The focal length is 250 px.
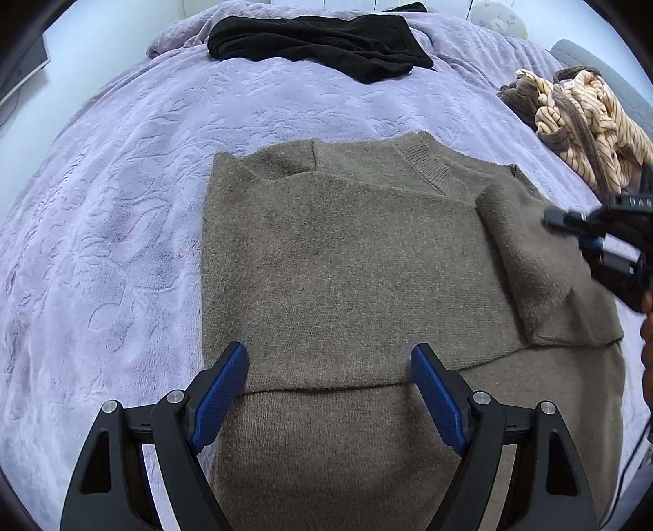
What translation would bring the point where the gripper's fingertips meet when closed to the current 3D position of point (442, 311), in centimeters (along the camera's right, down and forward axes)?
(7.0, -1.5, 1.1)

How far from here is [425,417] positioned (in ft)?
0.376

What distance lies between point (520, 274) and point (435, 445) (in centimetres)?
12.6

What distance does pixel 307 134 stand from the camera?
206mm

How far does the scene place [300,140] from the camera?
0.617 ft

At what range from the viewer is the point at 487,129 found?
10.67 inches

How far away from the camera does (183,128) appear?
7.67 inches

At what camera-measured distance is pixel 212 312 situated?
121 millimetres

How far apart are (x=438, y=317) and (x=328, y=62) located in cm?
43.5

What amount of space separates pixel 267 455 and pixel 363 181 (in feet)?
0.616

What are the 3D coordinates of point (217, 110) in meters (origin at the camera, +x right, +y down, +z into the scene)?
(-0.123, -0.189, 0.217)

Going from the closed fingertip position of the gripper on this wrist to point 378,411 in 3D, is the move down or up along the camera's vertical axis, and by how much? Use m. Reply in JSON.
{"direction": "down", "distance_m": 0.033}

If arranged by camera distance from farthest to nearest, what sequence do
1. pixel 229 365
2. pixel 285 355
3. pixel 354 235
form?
pixel 354 235 > pixel 285 355 > pixel 229 365

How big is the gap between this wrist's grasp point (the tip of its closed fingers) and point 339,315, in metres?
0.017

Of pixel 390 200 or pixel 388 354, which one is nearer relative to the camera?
pixel 388 354

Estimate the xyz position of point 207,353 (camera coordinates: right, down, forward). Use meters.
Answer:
(-0.060, 0.038, 0.113)

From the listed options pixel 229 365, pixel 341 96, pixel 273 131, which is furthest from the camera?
pixel 341 96

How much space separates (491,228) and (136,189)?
0.297 m

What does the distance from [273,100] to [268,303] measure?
245 millimetres

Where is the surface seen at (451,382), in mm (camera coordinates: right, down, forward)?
(46, 39, 80)

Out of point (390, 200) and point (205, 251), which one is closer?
point (205, 251)

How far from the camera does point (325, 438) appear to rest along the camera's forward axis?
4.16 inches

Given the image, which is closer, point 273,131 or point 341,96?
point 273,131

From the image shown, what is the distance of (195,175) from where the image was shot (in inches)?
6.76

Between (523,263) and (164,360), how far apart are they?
241 mm

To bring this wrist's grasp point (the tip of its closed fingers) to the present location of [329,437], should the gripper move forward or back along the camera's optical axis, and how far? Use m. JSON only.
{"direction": "back", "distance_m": 0.024}

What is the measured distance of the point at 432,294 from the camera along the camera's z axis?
14.5 centimetres
